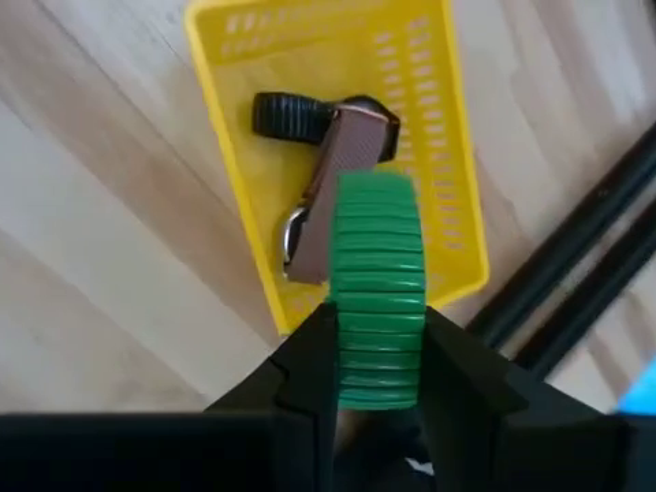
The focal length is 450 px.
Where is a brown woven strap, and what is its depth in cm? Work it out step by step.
Position in the image: (353, 144)
Opposite edges: (298, 280), (366, 111)
Apparent span = √((366 - 298)² + (280 - 111)²) = 182 px
Actual span ≈ 9.0 cm
Depth = focal length · actual span / apparent span = 450 · 9.0 / 182 = 22.3 cm
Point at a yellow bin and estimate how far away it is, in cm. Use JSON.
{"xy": [328, 49], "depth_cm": 22.9}
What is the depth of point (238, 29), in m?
0.176
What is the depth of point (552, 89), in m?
0.299
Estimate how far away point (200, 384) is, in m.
0.242
